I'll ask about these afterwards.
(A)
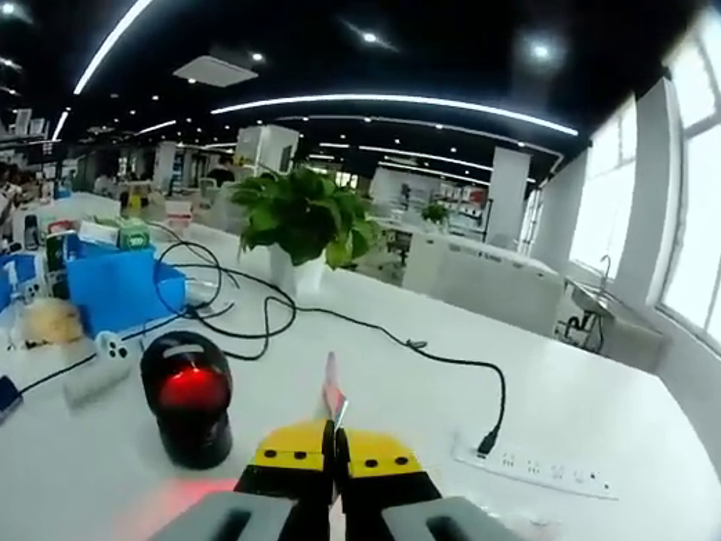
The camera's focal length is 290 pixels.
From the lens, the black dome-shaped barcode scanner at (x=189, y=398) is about 20 centimetres away.
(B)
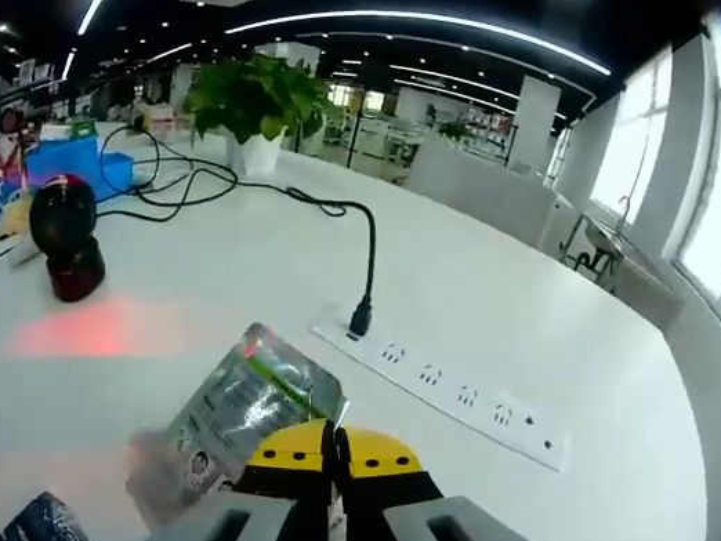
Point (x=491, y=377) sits 27 centimetres from the camera.
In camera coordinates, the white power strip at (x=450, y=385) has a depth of 25 centimetres.
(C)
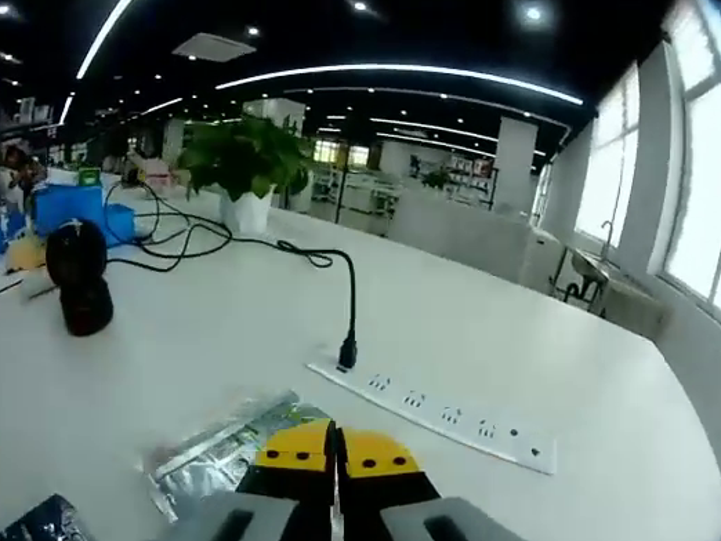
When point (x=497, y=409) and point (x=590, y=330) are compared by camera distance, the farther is point (x=590, y=330).
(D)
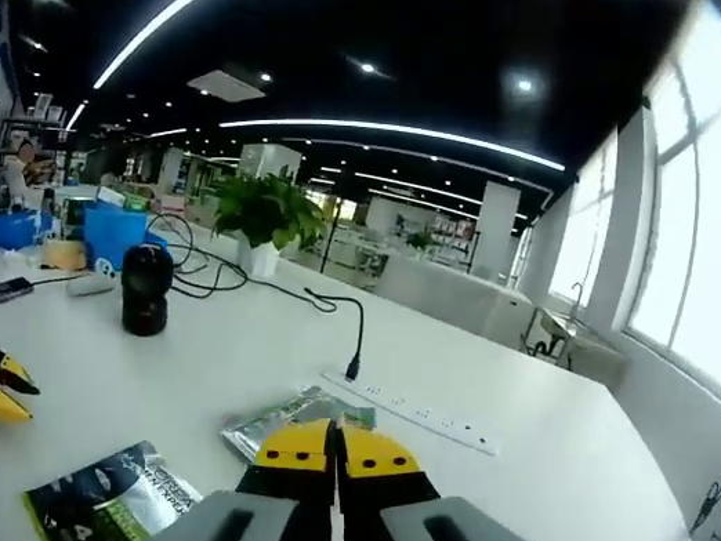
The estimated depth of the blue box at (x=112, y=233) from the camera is 48 centimetres.
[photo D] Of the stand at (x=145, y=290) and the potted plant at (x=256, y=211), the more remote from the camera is the potted plant.
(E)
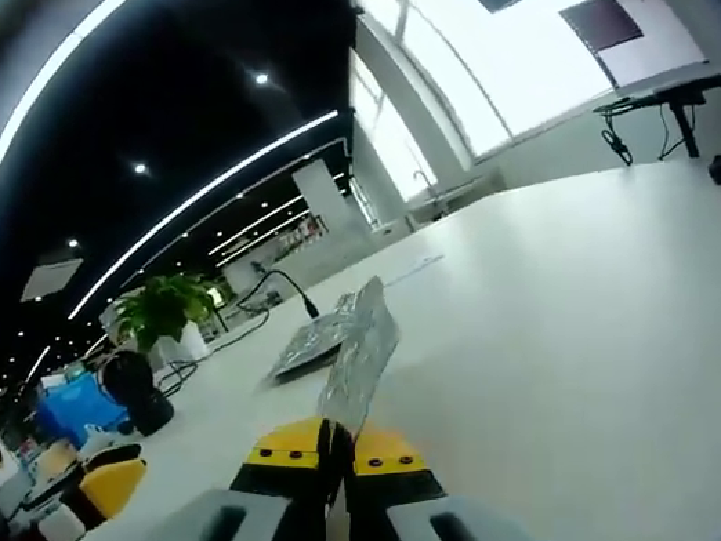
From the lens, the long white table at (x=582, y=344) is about 13 centimetres away.
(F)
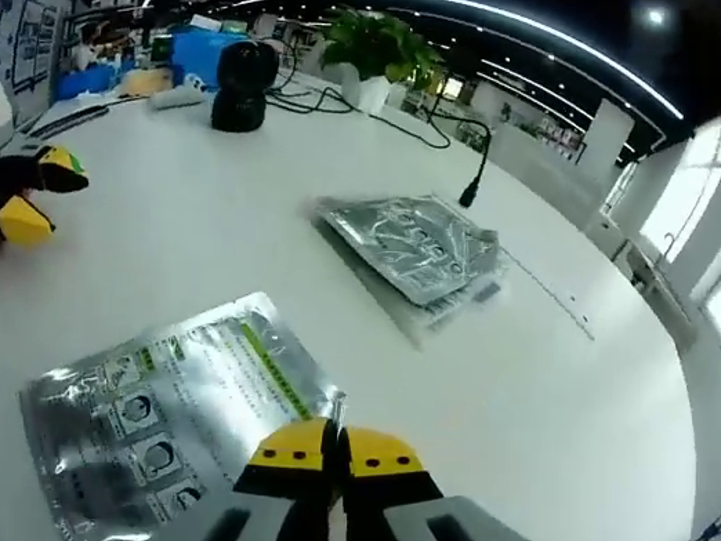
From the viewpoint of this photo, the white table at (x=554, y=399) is 18 centimetres away.
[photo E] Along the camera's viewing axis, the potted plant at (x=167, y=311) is 72 centimetres out.
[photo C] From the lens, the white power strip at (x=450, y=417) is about 26 centimetres away.
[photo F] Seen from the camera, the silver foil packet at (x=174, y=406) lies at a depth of 10 centimetres.
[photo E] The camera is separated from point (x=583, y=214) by 31 centimetres.
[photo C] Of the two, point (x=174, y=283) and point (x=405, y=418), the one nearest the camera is point (x=405, y=418).
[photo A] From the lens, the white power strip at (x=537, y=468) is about 27 centimetres away.
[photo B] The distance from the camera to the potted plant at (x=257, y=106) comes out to 51 centimetres.
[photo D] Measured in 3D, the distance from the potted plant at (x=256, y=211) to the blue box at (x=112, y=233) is 40 centimetres.
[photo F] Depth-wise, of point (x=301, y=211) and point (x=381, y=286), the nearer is point (x=381, y=286).
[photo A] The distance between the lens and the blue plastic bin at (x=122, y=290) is 35 centimetres.
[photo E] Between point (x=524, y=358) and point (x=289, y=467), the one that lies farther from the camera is point (x=524, y=358).
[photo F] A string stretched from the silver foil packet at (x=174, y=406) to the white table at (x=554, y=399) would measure 25 centimetres.
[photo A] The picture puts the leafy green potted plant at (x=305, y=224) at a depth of 61 centimetres.
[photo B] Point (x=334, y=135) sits 447 centimetres from the camera.
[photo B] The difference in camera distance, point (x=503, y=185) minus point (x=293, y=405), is 62 centimetres.
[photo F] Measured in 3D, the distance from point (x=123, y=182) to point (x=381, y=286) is 26 centimetres.
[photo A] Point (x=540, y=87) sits 234 centimetres from the camera.
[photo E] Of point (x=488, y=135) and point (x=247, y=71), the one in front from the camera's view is point (x=488, y=135).
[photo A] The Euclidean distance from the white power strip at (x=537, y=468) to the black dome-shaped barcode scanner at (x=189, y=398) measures 43 centimetres.
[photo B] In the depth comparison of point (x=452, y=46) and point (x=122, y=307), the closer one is point (x=122, y=307).
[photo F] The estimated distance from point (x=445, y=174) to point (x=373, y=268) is 33 centimetres.
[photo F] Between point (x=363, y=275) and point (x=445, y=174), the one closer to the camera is point (x=363, y=275).
